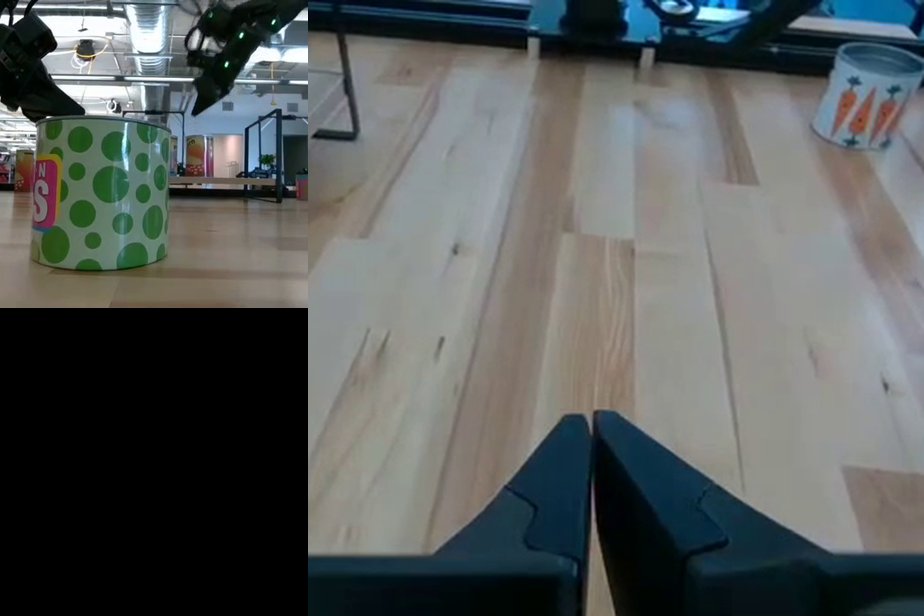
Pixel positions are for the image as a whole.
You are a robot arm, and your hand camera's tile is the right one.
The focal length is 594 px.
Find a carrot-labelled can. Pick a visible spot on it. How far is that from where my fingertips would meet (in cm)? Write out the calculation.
Where the fingertips would meet: pixel (588, 438), depth ~ 11.0 cm
Carrot-labelled can: pixel (871, 92), depth ~ 42.1 cm
Forward = object depth - fingertip depth = 42.1 - 11.0 = 31.1 cm
Right of the fingertips ~ 23.3 cm
Down from the fingertips ~ -19.3 cm
Straight-line distance = sqrt(forward**2 + right**2 + down**2) = sqrt(31.1**2 + 23.3**2 + (-19.3)**2) = 43.4 cm
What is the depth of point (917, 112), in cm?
50.6
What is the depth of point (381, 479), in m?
0.228
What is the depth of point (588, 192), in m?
0.383
